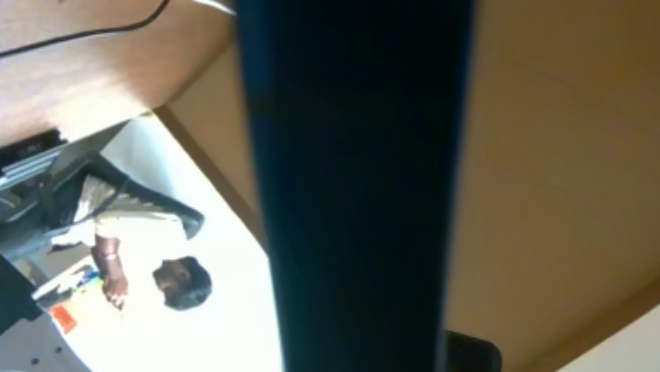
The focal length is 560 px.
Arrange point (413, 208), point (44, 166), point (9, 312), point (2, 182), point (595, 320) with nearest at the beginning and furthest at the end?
point (413, 208) → point (9, 312) → point (2, 182) → point (44, 166) → point (595, 320)

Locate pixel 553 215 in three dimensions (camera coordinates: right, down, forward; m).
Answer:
(0.371, 0.049, 0.900)

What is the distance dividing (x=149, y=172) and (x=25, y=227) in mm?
543

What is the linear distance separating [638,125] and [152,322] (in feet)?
8.31

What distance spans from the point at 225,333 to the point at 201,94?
1999 mm

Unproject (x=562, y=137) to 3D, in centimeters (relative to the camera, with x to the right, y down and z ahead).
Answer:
(37.3, -7.7, 86.2)

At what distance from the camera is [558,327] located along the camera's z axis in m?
0.95

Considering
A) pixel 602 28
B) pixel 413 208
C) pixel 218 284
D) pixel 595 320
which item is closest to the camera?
pixel 413 208

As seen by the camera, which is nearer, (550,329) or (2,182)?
(2,182)

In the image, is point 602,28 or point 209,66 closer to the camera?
point 602,28

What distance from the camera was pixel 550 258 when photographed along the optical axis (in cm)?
92.2

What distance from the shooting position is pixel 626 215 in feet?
2.85

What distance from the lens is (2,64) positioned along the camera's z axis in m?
0.47

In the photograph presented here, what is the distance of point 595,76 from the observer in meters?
0.83

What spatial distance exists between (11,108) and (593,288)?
2.832 ft

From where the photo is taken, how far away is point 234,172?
1.06 metres

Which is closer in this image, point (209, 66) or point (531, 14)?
point (531, 14)

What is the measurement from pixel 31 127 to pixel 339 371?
671mm

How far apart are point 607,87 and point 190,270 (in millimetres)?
2282

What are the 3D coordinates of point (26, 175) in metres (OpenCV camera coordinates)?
(-0.353, -0.014, 0.699)

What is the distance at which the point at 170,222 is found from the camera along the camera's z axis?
2611 millimetres

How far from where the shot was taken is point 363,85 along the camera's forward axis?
0.148 ft

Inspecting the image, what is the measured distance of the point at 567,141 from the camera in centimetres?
86.2
